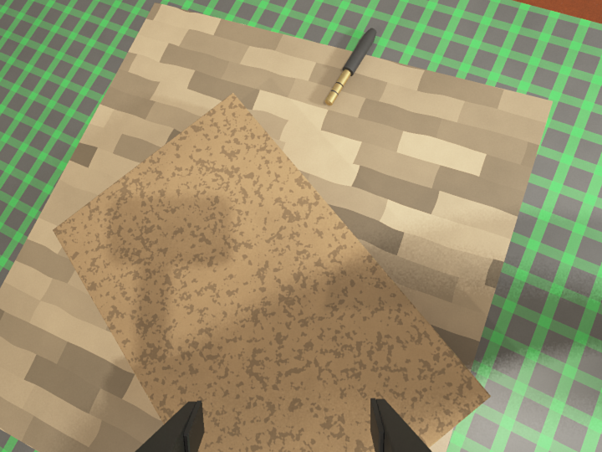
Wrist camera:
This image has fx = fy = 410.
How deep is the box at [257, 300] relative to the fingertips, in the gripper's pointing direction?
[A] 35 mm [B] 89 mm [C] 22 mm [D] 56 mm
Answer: [B] 89 mm
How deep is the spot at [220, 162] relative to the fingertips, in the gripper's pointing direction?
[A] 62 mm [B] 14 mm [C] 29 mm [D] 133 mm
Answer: [D] 133 mm
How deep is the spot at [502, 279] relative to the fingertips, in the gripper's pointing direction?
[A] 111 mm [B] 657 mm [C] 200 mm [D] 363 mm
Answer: [A] 111 mm
